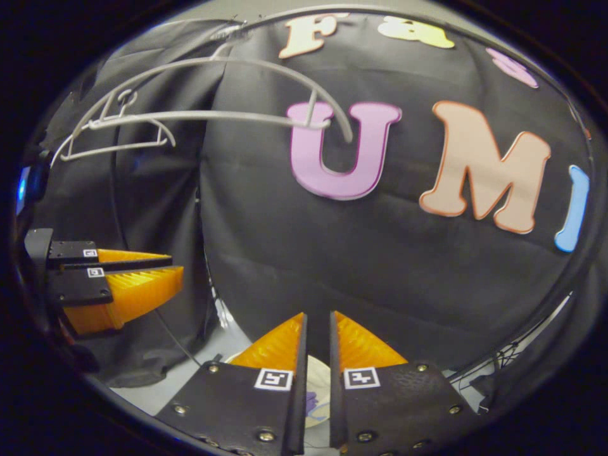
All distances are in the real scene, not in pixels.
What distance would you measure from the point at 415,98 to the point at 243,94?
1.750ft

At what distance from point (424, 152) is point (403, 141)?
5.7 centimetres

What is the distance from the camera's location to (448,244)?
1.321ft

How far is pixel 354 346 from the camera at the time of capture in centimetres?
9.0

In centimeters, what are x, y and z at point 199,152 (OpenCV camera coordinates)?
(-42.8, -34.8, 69.5)

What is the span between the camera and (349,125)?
444mm

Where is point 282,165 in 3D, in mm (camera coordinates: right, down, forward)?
(-65, -210, 575)

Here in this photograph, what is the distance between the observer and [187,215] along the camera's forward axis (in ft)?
2.44

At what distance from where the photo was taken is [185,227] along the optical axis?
0.74 meters

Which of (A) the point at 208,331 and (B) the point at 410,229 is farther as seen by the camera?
(A) the point at 208,331

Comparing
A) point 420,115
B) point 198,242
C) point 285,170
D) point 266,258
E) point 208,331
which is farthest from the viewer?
point 208,331

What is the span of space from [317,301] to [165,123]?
85.6 centimetres

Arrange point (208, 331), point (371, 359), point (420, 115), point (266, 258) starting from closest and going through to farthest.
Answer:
1. point (371, 359)
2. point (420, 115)
3. point (266, 258)
4. point (208, 331)

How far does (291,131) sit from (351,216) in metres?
0.34

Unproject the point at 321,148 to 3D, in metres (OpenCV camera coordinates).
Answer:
(0.045, -0.248, 0.517)

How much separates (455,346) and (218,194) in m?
1.06

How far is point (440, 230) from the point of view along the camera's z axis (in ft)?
1.33

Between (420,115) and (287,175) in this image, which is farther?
(287,175)

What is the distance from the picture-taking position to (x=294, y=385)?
0.06 meters

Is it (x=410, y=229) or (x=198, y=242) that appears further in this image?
(x=198, y=242)

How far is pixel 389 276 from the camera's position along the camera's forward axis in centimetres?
49.4

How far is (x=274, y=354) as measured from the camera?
8.5 centimetres

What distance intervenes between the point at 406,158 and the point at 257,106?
48.7 cm
